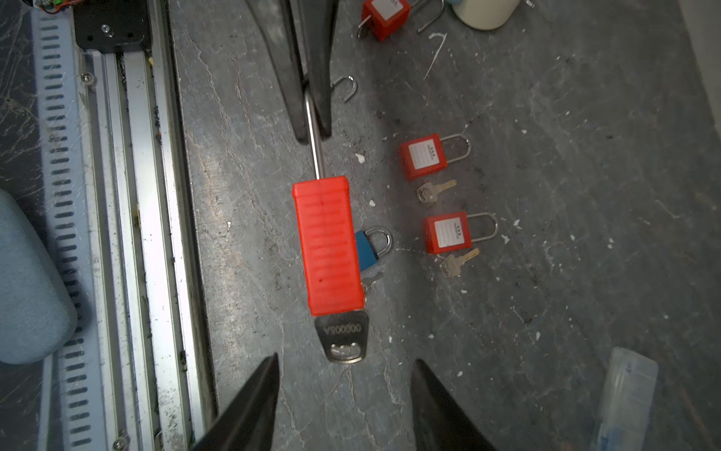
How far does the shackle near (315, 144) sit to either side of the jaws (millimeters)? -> Left 10 mm.
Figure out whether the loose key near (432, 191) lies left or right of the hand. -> Right.
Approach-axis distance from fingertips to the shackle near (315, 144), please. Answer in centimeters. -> 4.0 cm.
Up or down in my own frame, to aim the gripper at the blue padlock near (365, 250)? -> Down.
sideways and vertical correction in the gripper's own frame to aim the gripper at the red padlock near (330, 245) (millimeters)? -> Left 4 mm; up 40 mm.
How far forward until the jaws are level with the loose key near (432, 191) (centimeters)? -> 22.3 cm.
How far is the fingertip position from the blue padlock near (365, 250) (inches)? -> 7.3 in.
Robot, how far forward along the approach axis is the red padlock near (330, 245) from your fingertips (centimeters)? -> 1.7 cm.
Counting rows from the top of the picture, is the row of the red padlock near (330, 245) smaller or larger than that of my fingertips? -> Smaller.
